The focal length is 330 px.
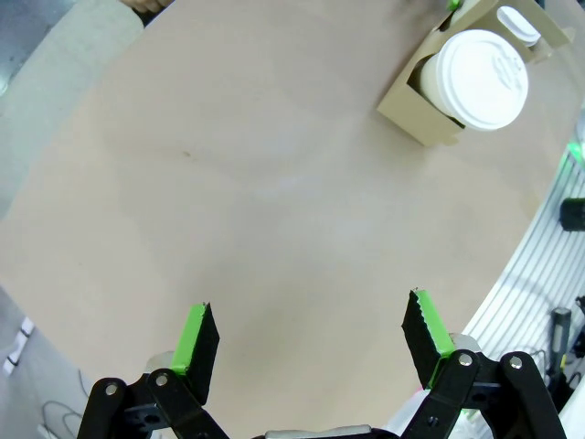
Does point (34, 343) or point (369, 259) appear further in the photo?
point (34, 343)

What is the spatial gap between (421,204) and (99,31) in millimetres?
1489

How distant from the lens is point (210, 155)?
375 mm

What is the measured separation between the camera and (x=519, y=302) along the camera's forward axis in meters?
0.572

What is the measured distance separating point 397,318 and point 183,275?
0.271 metres

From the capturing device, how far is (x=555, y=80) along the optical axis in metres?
0.430

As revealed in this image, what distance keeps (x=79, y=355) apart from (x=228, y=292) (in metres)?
0.235

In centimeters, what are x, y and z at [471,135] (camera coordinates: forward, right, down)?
(40.9, 25.2, -12.4)

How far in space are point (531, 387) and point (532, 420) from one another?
0.013m

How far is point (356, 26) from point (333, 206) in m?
0.250

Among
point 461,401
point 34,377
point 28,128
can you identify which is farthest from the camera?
point 34,377

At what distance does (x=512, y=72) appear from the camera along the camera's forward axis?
0.742ft

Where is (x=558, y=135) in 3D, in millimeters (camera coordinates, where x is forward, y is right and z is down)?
(430, 466, -155)

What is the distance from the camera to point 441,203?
1.327ft

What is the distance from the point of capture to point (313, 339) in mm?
389

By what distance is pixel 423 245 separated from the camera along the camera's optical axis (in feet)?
1.320

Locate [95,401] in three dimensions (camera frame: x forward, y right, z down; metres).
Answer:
(0.079, -0.061, 0.055)

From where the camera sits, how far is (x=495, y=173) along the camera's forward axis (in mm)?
414

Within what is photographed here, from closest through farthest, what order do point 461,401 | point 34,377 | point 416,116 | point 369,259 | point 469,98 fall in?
1. point 461,401
2. point 469,98
3. point 416,116
4. point 369,259
5. point 34,377

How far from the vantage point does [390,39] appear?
39.6cm

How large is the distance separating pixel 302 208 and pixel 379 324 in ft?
0.579

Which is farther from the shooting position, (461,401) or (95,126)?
(95,126)
